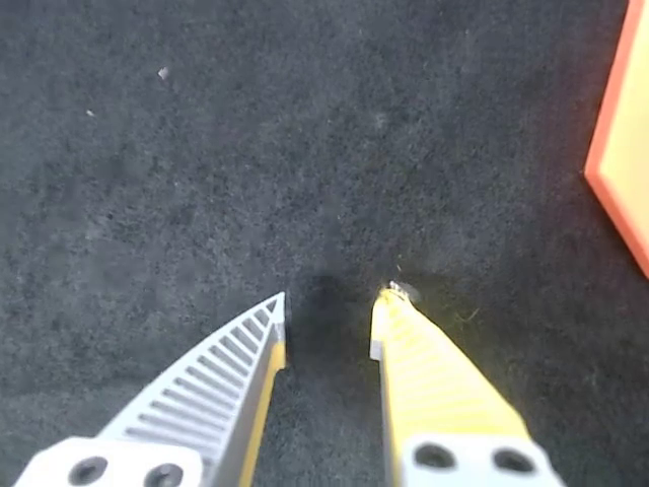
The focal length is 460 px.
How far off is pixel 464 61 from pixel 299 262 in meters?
0.069

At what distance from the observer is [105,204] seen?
13.3 centimetres

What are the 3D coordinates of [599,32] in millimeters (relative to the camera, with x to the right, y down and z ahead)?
(73, -52, 117)

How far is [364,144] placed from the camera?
0.125 meters

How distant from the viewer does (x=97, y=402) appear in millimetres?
139

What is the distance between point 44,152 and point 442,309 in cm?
12.1

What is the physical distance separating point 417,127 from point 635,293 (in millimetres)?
73

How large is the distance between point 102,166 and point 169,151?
0.020 m

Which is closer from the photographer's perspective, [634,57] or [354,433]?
[634,57]

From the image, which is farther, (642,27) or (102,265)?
(102,265)

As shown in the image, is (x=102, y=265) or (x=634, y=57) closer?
(x=634, y=57)

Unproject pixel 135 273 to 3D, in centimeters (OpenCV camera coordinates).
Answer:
(-5.2, 1.0, 13.4)

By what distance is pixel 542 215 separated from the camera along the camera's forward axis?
123 millimetres

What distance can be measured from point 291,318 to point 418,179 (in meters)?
0.052

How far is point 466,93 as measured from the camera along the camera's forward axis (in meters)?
0.122

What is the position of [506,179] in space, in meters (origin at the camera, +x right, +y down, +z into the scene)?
(0.051, -0.016, 0.123)

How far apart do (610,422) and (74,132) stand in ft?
0.557

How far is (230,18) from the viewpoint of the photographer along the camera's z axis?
0.409 ft

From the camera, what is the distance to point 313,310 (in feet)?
0.428

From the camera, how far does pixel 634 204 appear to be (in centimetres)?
11.4

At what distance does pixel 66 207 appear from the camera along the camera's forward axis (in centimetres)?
13.4
